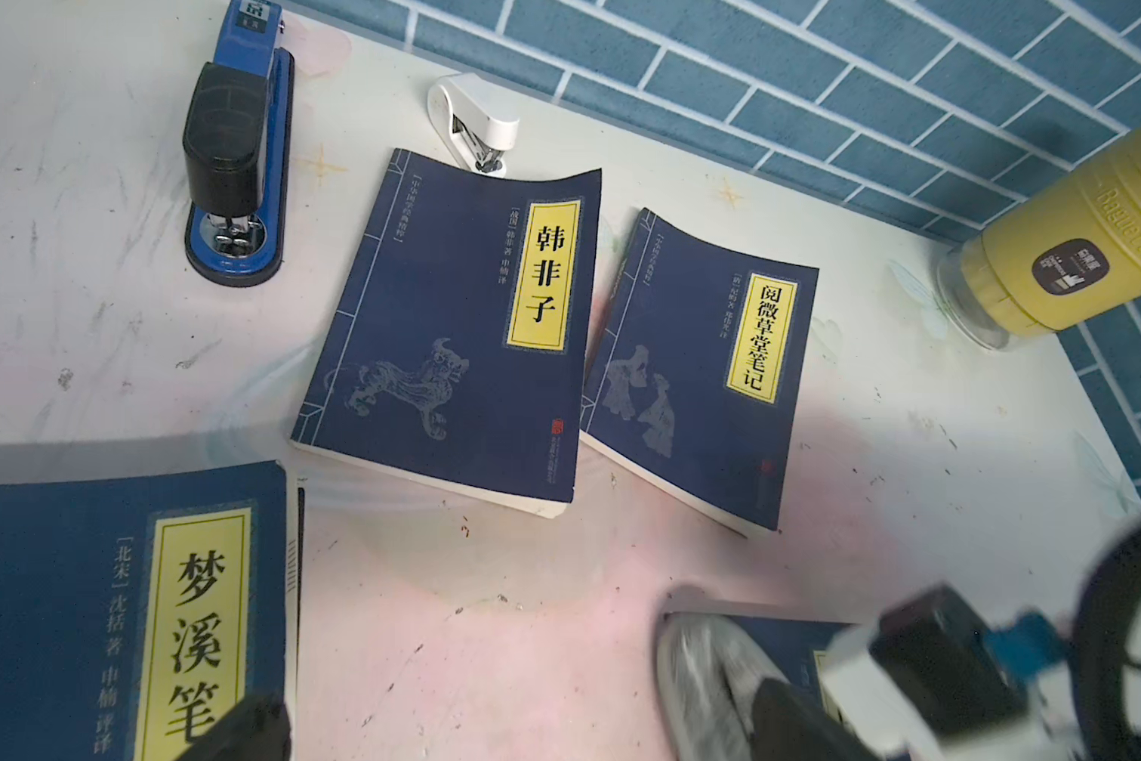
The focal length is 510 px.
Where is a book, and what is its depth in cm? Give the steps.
Pixel: (442, 398)
Opposite edges: (346, 282), (585, 346)
Size in the image = √((585 − 346)² + (346 − 282)²) = 247 px
Real size ≈ 12.6 cm
Distance from the camera = focal length × real size ÷ size in the image = 510 × 12.6 ÷ 247 = 26.0 cm
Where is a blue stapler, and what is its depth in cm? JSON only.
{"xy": [241, 108], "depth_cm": 21.3}
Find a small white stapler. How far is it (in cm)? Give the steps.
Pixel: (472, 115)
Opposite edges: (447, 144), (508, 103)
Size in the image = √((508 − 447)² + (144 − 103)²) = 73 px
Real size ≈ 4.6 cm
Distance from the camera = focal length × real size ÷ size in the image = 510 × 4.6 ÷ 73 = 32.1 cm
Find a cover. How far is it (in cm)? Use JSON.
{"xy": [44, 628], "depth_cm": 14.3}
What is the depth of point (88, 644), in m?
0.144
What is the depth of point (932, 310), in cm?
48.0
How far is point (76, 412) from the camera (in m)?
0.201
